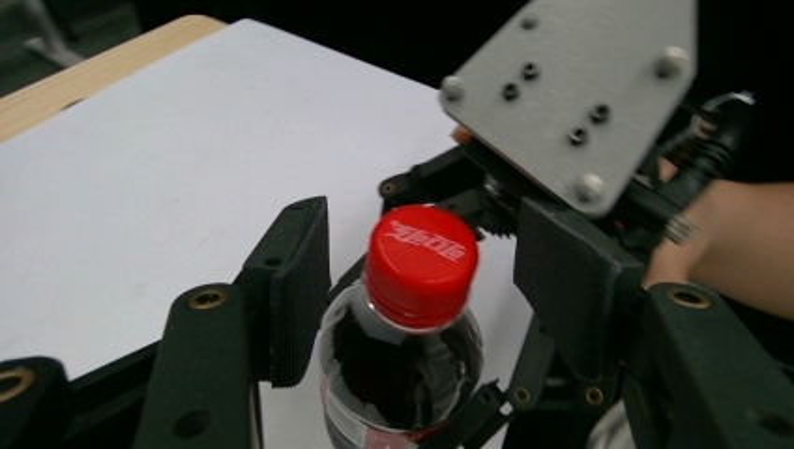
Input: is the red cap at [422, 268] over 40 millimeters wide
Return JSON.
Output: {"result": false}
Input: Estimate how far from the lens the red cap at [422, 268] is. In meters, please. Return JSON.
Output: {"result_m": 0.107}
